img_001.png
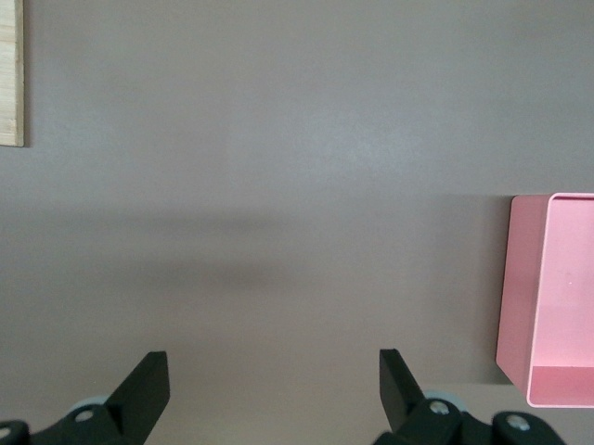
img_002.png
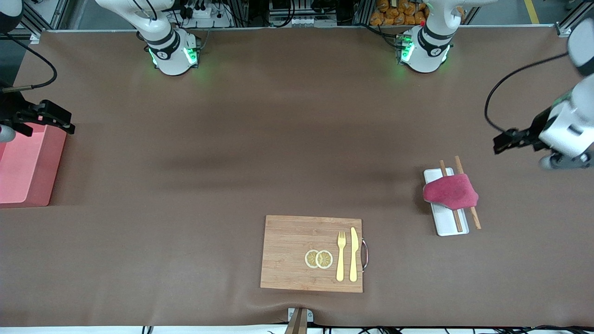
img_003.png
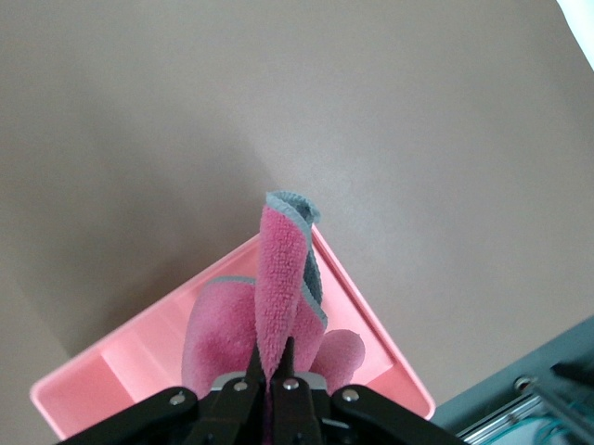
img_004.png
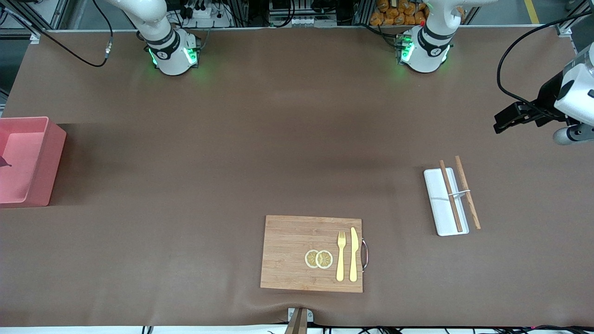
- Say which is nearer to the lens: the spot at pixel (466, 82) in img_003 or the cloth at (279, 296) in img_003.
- The cloth at (279, 296) in img_003
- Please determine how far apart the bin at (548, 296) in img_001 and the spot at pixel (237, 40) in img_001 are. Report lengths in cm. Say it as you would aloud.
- Sixty-seven centimetres
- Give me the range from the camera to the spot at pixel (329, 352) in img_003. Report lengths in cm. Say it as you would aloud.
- Nineteen centimetres
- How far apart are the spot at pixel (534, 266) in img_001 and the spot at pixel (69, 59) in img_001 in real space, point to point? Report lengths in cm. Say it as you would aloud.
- Seventy-eight centimetres
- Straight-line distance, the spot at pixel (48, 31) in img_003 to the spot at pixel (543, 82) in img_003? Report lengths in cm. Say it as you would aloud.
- Fifty-nine centimetres
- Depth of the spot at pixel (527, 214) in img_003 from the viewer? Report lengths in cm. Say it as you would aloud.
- Forty-four centimetres
